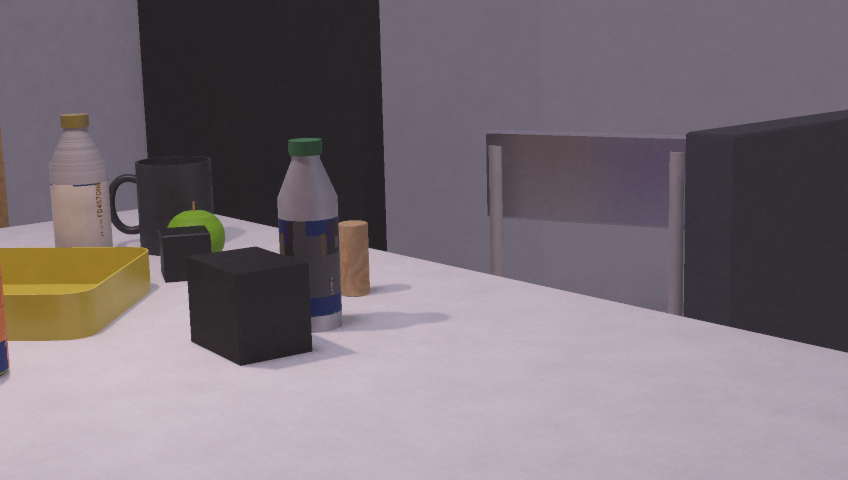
How far is the mug located at (164, 194) from me, looking through this camera? Round it. Answer in a sentence.

The camera sees the mug located at (164, 194) at a depth of 5 feet.

How far is the bottle located at (312, 230) from me, looking through this camera? Round it. Answer in a sentence.

The camera sees the bottle located at (312, 230) at a depth of 4 feet.

How far is the cube located at (181, 247) from me, looking through this camera? Round it. Answer in a sentence.

The camera sees the cube located at (181, 247) at a depth of 5 feet.

How far is point (453, 133) from me, looking through this camera? Round it. Answer in a sentence.

The camera sees point (453, 133) at a depth of 16 feet.

How far is point (456, 375) from me, looking through this camera? Round it. Answer in a sentence.

The camera sees point (456, 375) at a depth of 3 feet.

How far is point (667, 80) from me, looking through this camera? Round it. Answer in a sentence.

The camera sees point (667, 80) at a depth of 15 feet.

Which of these two is further from the camera: point (209, 165), point (357, 298)? Answer in a sentence.

Of point (209, 165) and point (357, 298), the one farther from the camera is point (209, 165).

depth of point (493, 173)
Round it. Answer in a sentence.

The depth at point (493, 173) is 9 feet.

